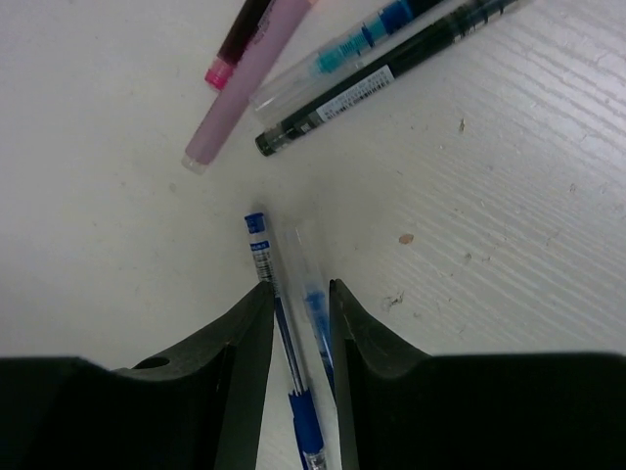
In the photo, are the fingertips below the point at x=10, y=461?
No
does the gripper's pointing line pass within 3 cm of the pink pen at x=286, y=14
No
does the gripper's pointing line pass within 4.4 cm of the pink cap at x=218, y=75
No
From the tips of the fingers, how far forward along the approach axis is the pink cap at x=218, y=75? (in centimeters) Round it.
Approximately 7 cm
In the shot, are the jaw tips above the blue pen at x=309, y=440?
Yes
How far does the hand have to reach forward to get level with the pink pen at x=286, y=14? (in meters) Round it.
Approximately 0.07 m
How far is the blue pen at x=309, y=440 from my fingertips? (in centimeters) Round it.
Approximately 8 cm
